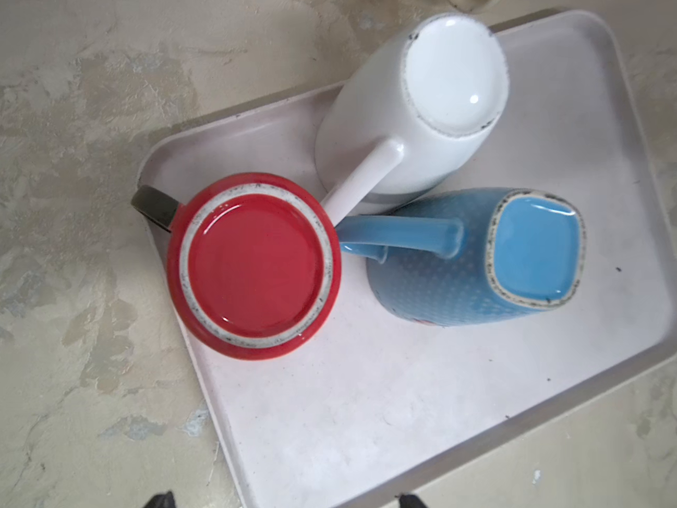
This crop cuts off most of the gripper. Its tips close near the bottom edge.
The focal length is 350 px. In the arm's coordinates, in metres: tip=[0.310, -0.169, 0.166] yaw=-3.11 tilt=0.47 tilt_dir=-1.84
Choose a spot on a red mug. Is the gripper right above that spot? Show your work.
Red mug: at (255, 266)
Spot straight below the gripper: (258, 354)
Offset right in the picture ≈ -0.005 m
Offset up in the picture ≈ 0.056 m
Picture right, in the arm's axes = (cos(yaw), sin(yaw)) = (cos(-3.11), sin(-3.11)) = (-1.000, -0.032)
Picture up, in the arm's axes = (-sin(yaw), cos(yaw)) = (0.032, -1.000)
Move = offset right × picture right + offset up × picture up = -0.005 × (-1.000, -0.032) + 0.056 × (0.032, -1.000) = (0.007, -0.056) m
Target = tip + move = (0.310, -0.169) + (0.007, -0.056) = (0.317, -0.225) m
Distance to move = √(0.007² + (-0.056)²) = 0.056 m
Lined up (within 0.02 m)? 0.056 ≥ 0.02, so no
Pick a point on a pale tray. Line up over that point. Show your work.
Pale tray: at (346, 412)
Spot straight below the gripper: (258, 354)
Offset right in the picture ≈ 0.063 m
Offset up in the picture ≈ -0.041 m
Picture right, in the arm's axes = (cos(yaw), sin(yaw)) = (cos(-3.11), sin(-3.11)) = (-1.000, -0.032)
Picture up, in the arm's axes = (-sin(yaw), cos(yaw)) = (0.032, -1.000)
Move = offset right × picture right + offset up × picture up = 0.063 × (-1.000, -0.032) + (-0.041) × (0.032, -1.000) = (-0.064, 0.039) m
Target = tip + move = (0.310, -0.169) + (-0.064, 0.039) = (0.246, -0.130) m
Distance to move = √((-0.064)² + 0.039²) = 0.075 m
Lined up before the move (within 0.02 m)? 0.075 ≥ 0.02, so no
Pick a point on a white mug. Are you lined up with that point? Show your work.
White mug: at (416, 115)
Spot straight below the gripper: (258, 354)
Offset right in the picture ≈ 0.064 m
Offset up in the picture ≈ 0.116 m
Picture right, in the arm's axes = (cos(yaw), sin(yaw)) = (cos(-3.11), sin(-3.11)) = (-1.000, -0.032)
Picture up, in the arm's axes = (-sin(yaw), cos(yaw)) = (0.032, -1.000)
Move = offset right × picture right + offset up × picture up = 0.064 × (-1.000, -0.032) + 0.116 × (0.032, -1.000) = (-0.060, -0.118) m
Target = tip + move = (0.310, -0.169) + (-0.060, -0.118) = (0.250, -0.287) m
Distance to move = √((-0.060)² + (-0.118)²) = 0.132 m
Lined up (within 0.02 m)? 0.132 ≥ 0.02, so no
